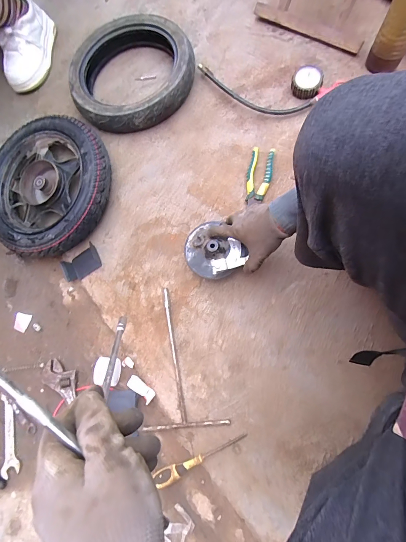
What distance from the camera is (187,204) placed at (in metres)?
0.708

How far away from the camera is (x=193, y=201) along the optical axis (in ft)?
2.316

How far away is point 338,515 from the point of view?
29.4 centimetres

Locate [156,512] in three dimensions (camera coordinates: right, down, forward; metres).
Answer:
(-0.029, 0.152, 0.185)

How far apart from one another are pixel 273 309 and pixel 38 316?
0.564 m

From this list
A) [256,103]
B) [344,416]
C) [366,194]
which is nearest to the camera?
[366,194]

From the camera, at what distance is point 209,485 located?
0.590 m

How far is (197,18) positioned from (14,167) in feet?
2.198

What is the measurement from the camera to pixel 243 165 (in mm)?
706

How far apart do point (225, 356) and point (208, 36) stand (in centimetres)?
88.1

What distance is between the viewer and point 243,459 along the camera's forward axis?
0.573m

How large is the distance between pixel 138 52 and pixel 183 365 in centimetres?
86.9

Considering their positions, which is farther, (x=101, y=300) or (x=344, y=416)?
(x=101, y=300)

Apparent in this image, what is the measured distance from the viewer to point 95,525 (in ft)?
0.552

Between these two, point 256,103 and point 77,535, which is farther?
point 256,103

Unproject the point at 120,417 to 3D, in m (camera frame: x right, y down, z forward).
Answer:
(-0.074, 0.131, 0.262)

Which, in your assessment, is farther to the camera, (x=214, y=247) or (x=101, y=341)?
(x=101, y=341)

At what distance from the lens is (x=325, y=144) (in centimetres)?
22.9

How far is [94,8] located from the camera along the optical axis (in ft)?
3.047

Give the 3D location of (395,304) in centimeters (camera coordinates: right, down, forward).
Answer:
(21.1, 3.7, 32.1)

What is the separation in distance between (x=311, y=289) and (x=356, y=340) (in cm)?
12.9

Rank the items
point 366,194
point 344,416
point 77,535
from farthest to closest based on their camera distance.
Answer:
point 344,416
point 366,194
point 77,535

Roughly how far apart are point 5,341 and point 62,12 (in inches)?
40.11
